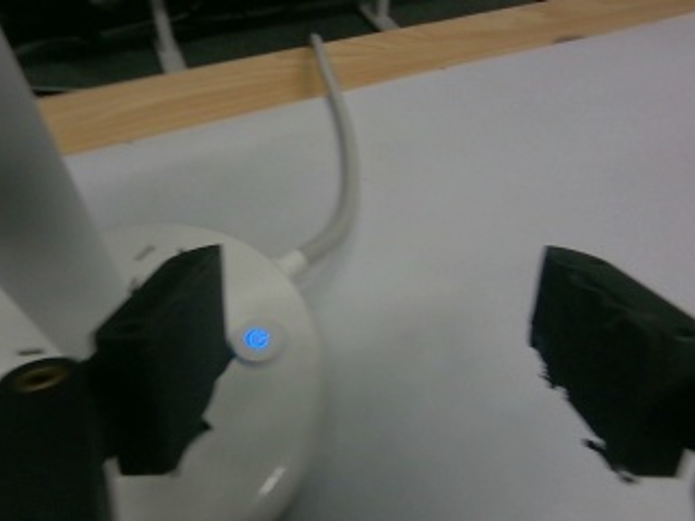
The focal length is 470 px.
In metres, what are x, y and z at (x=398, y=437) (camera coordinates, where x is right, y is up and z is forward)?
(0.017, -0.059, 0.159)

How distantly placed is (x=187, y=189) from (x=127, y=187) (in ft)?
0.098

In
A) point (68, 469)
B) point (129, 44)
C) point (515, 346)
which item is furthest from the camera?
point (129, 44)

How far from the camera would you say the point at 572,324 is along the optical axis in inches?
3.53

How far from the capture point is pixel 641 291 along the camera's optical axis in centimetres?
8.2

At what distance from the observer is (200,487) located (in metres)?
0.119

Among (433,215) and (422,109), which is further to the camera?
(422,109)

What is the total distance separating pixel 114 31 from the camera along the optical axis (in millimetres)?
1661

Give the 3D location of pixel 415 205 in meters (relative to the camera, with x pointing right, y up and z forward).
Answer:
(0.033, 0.027, 0.230)

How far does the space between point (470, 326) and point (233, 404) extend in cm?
9.9

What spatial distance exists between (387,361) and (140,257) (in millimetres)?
97

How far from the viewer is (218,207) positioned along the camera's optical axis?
0.728ft

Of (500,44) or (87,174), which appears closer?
(87,174)

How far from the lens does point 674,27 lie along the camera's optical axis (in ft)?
1.207

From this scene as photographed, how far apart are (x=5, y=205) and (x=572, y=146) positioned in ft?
0.880

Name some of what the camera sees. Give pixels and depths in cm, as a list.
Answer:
- white table (485, 196): 23.7 cm

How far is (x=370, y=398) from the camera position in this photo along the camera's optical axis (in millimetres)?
167

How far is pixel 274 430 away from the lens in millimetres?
130
